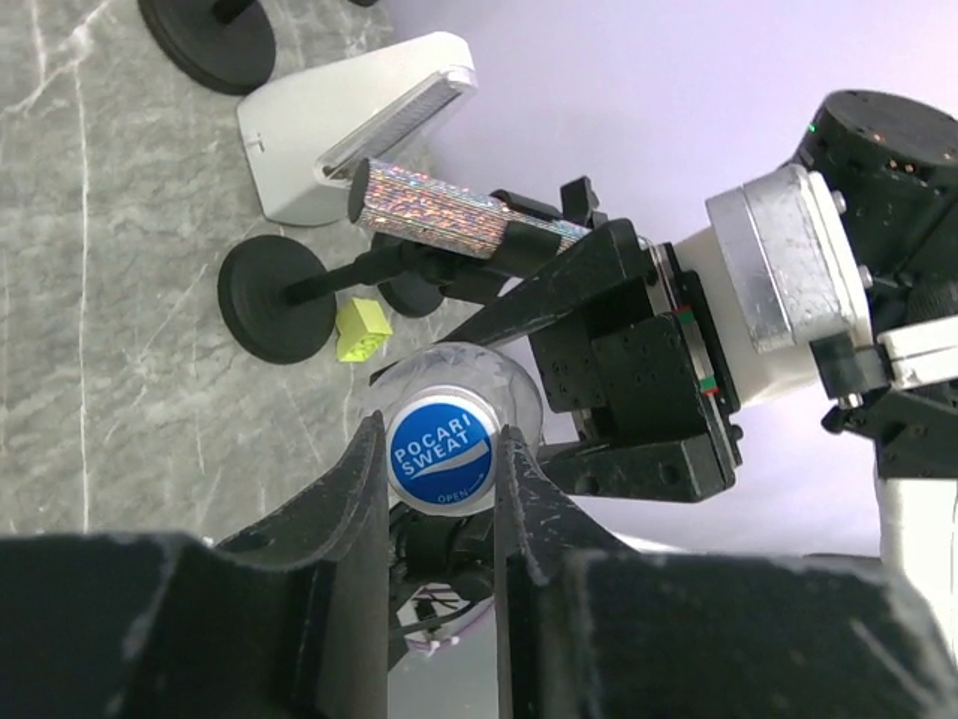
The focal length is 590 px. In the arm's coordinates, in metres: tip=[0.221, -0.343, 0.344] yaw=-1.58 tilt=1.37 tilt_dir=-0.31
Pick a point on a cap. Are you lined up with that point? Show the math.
Cap: pixel (442, 450)
Spot straight below the gripper: (453, 432)
Error right in the image: about -0.024 m
Error up in the image: about -0.009 m
Image right, in the arm's axes = (cos(yaw), sin(yaw)) = (cos(-1.58), sin(-1.58)) = (-0.009, -1.000)
Image up, in the arm's axes = (-sin(yaw), cos(yaw)) = (1.000, -0.009)
Move = error right * image right + error up * image up = -0.024 * (-0.009, -1.000) + (-0.009) * (1.000, -0.009) = (-0.009, 0.024) m
Goal = tip + move = (0.221, -0.343) + (-0.009, 0.024) = (0.212, -0.319) m
Length of the move = sqrt((-0.009)^2 + 0.024^2) = 0.026 m
Lined up (within 0.02 m)? 0.026 >= 0.02, so no
